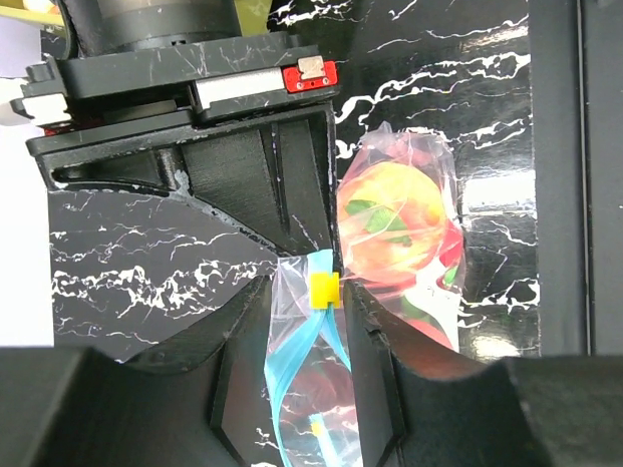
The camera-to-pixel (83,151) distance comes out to 11.6cm.
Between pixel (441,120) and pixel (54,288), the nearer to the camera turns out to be pixel (441,120).
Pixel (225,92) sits 12.2cm from the camera.
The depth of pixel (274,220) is 16.1cm.
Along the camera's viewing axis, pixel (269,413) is 46.8cm out.
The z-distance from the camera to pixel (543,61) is 35.0cm.
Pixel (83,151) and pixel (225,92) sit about 4.6cm from each other.
